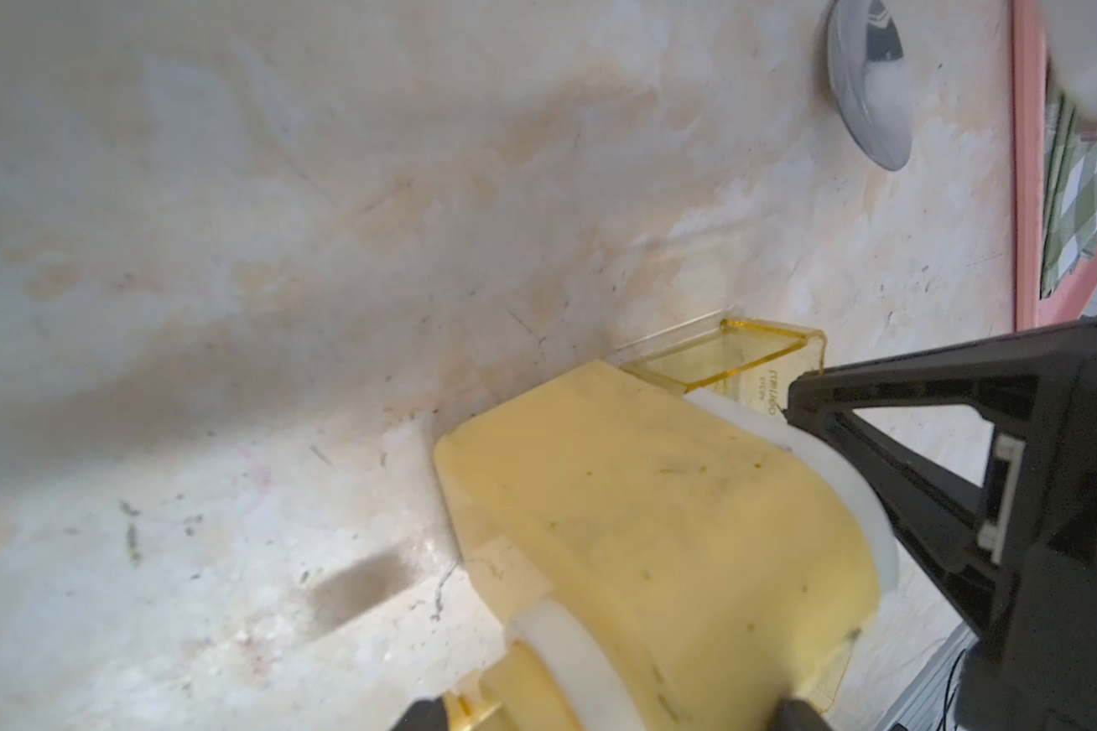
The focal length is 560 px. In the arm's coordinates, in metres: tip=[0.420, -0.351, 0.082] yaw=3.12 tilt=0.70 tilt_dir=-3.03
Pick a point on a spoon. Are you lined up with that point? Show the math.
Spoon: pixel (871, 87)
Going straight down, the gripper lands at: (583, 702)
Error right in the picture ≈ 0.157 m
Error up in the picture ≈ 0.097 m
Picture right, in the arm's axes = (cos(yaw), sin(yaw)) = (cos(3.12), sin(3.12)) = (-1.000, 0.022)
Picture up, in the arm's axes = (-sin(yaw), cos(yaw)) = (-0.022, -1.000)
Move = error right × picture right + error up × picture up = 0.157 × (-1.000, 0.022) + 0.097 × (-0.022, -1.000) = (-0.159, -0.094) m
Goal = tip + move = (0.420, -0.351) + (-0.159, -0.094) = (0.261, -0.445) m
Distance to move = √((-0.159)² + (-0.094)²) = 0.185 m
Lined up (within 0.02 m)? 0.185 ≥ 0.02, so no
